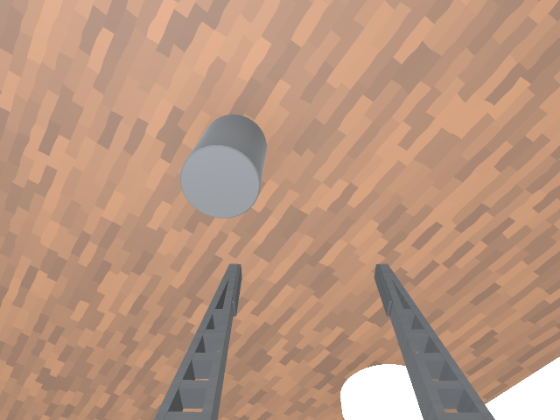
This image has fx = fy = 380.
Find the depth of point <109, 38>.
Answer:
229 millimetres
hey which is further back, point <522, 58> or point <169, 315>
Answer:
Point <169, 315>
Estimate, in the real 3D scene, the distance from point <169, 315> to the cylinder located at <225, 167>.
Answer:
195 millimetres
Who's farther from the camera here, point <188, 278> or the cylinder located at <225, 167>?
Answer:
Point <188, 278>
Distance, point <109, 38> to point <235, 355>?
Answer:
286 millimetres
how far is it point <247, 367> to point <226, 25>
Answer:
302 millimetres
